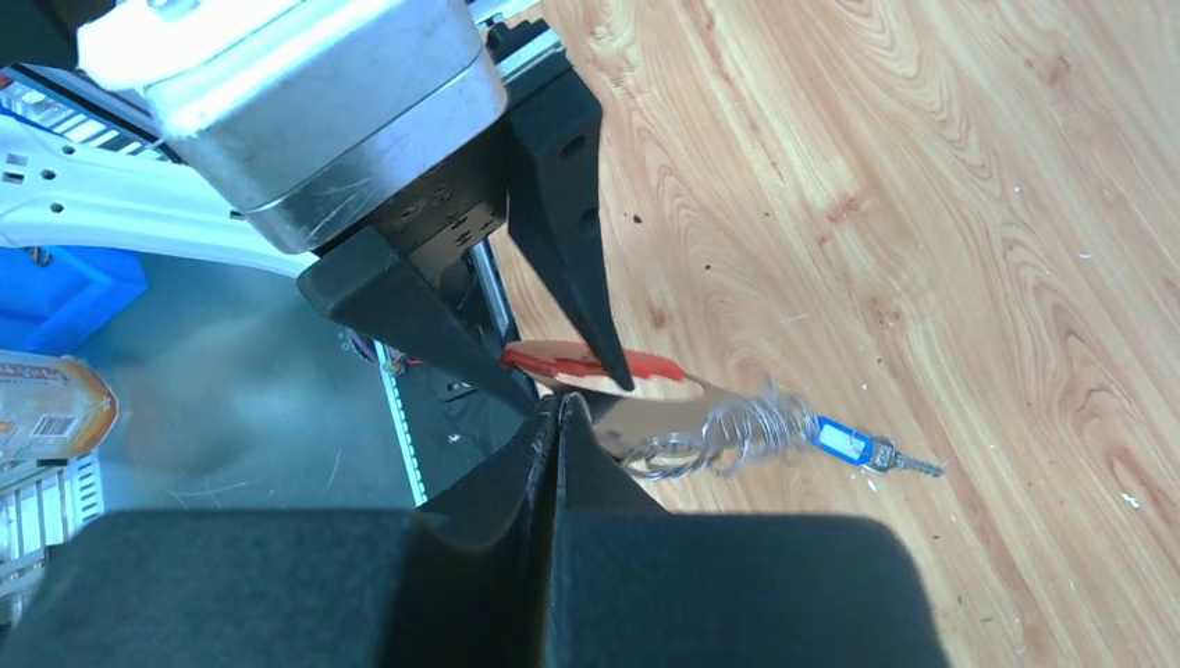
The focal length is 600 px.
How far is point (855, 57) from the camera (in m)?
0.489
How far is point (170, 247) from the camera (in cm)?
35.7
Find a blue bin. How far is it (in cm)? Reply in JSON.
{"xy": [100, 284], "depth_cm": 58.8}
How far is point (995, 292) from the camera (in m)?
0.427
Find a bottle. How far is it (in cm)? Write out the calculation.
Position in the image: (59, 404)
Endpoints: (59, 358), (59, 458)
Span in the image = 458 − 358 = 100 px
True span ≈ 9.7 cm
Distance = focal length × true span / span in the image = 600 × 9.7 / 100 = 58.2 cm
